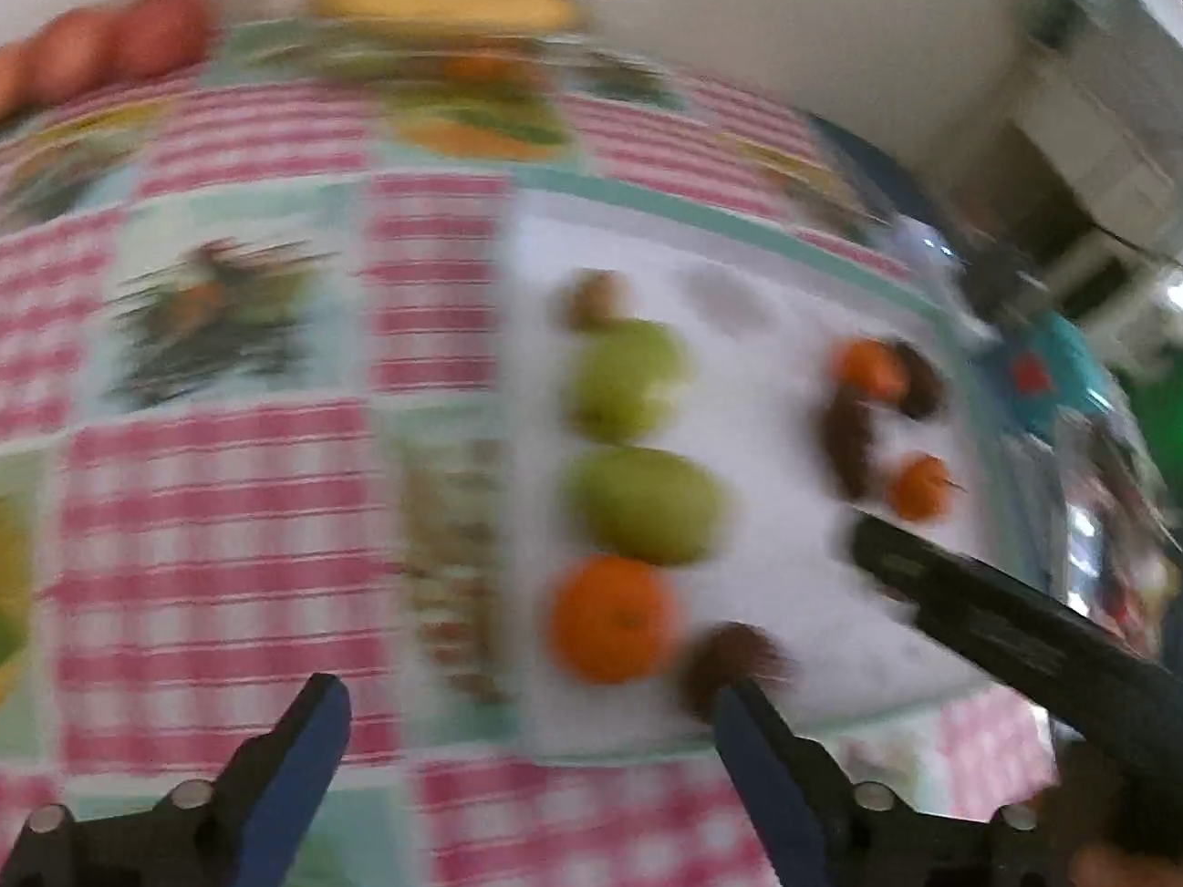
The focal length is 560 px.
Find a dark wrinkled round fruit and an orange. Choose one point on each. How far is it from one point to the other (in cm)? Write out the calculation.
Dark wrinkled round fruit: at (732, 653), depth ~ 16.9 cm
Orange: at (610, 628), depth ~ 15.9 cm
Difference across the image ~ 4.3 cm
Depth difference = 16.9 - 15.9 = 1.0 cm
Distance = sqrt(difference across the image**2 + depth difference**2) = sqrt(4.3**2 + 1.0**2) = 4.4 cm
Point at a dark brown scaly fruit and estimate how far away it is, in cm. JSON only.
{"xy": [848, 435], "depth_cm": 22.0}
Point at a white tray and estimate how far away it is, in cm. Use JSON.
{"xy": [747, 418], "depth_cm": 23.4}
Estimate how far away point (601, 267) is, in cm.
23.8
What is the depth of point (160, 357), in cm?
17.9
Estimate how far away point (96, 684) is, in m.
0.14
